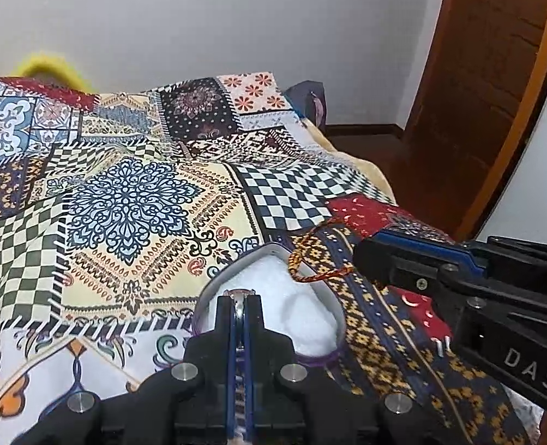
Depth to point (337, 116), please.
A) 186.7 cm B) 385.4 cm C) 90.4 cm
A)

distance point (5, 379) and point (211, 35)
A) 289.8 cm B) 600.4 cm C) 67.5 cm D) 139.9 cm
D)

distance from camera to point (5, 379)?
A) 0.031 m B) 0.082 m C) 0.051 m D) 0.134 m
D)

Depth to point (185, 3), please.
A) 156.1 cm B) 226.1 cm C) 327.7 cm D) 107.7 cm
D)

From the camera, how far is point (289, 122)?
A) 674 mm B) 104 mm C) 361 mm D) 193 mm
A)

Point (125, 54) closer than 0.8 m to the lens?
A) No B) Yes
A)

